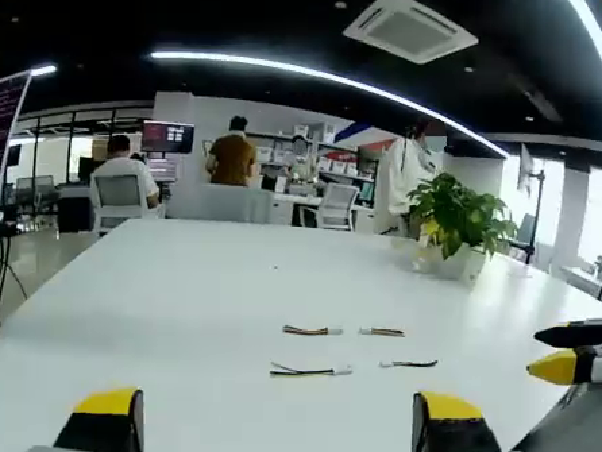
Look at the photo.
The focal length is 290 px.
Measure how far the surface at x=273, y=51 and the surface at x=222, y=292 are from each other. In m, please. Tell me briefly.

Looks like 4.11 metres.

Is the surface at x=377, y=127 in front of the surface at x=173, y=96, as seen from the camera? Answer yes or no.

no

Hey, which is nearer the camera, the surface at x=251, y=270 or the surface at x=367, y=422? Tell me briefly.

The surface at x=367, y=422 is nearer.

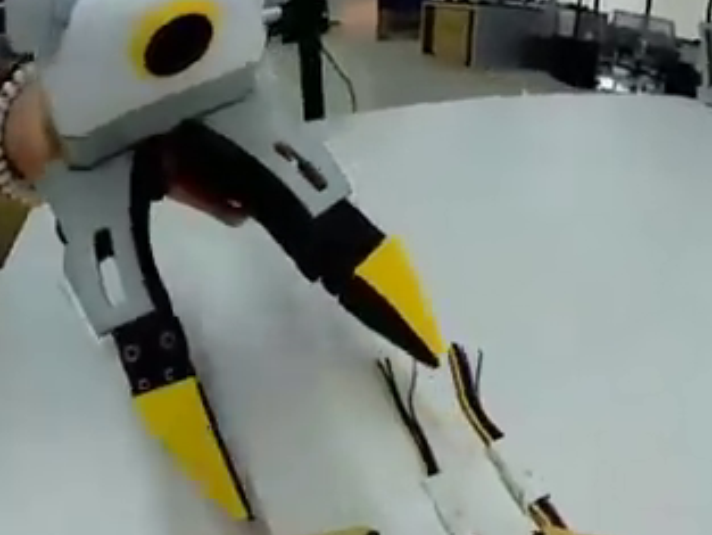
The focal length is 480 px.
Measure how far the surface at x=638, y=367 and the surface at x=522, y=533 are from each other. In m, please. Tell me briefly.

Looks like 0.12 metres.

Is the surface at x=71, y=224 in front of the surface at x=194, y=313, as seen from the camera? Answer yes or no.

yes

Hey, which is nearer the camera, the surface at x=638, y=367 or the surface at x=512, y=219? Tell me briefly.

The surface at x=638, y=367 is nearer.

